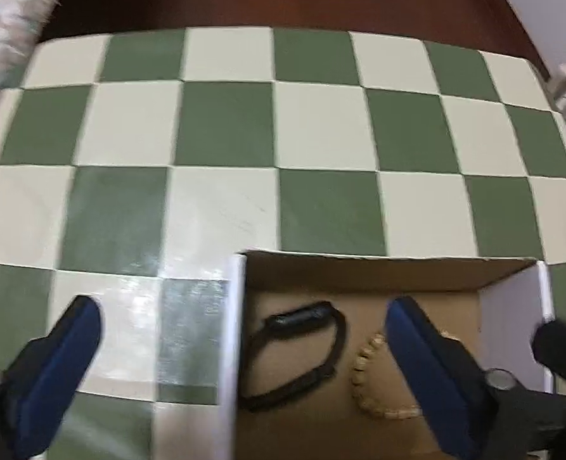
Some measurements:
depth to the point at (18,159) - 25.3 cm
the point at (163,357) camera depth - 22.5 cm
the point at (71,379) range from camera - 8.3 cm
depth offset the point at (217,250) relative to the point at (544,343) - 13.2 cm
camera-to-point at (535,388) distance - 17.9 cm
